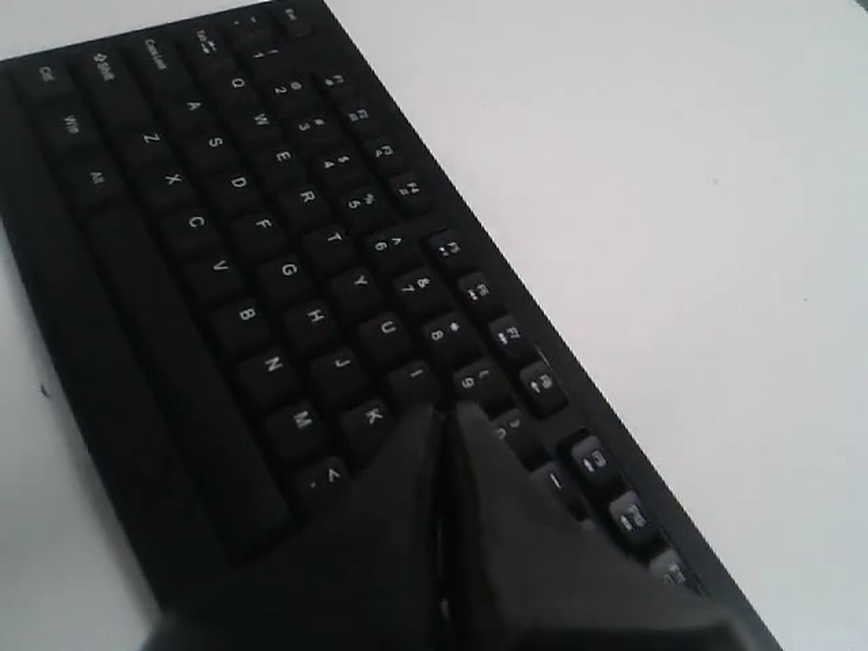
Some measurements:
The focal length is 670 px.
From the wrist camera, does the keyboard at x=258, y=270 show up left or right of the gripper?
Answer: To line up with the keyboard at x=258, y=270, the gripper must shift left.
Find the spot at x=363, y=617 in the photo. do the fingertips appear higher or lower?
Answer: In the photo, the fingertips appear higher than the spot at x=363, y=617.
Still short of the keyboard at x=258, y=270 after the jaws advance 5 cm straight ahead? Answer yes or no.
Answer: Yes.
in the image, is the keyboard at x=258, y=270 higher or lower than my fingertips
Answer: The keyboard at x=258, y=270 is higher in the image.
